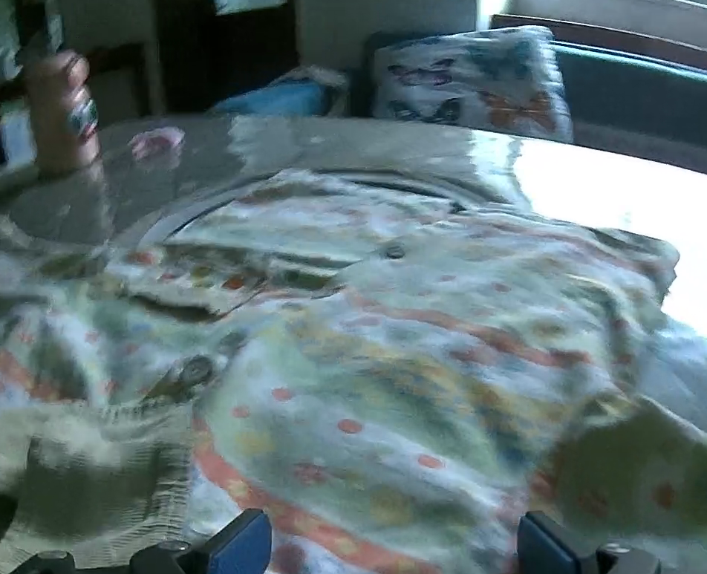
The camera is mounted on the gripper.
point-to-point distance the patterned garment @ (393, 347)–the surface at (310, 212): 20.3 centimetres
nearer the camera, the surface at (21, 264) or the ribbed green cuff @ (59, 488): The ribbed green cuff @ (59, 488)
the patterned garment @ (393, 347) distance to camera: 25.1 centimetres
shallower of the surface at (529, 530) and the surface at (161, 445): The surface at (529, 530)
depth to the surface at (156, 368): 24.7 centimetres
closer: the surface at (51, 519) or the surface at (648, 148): The surface at (51, 519)
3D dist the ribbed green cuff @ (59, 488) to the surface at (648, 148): 191.5 centimetres
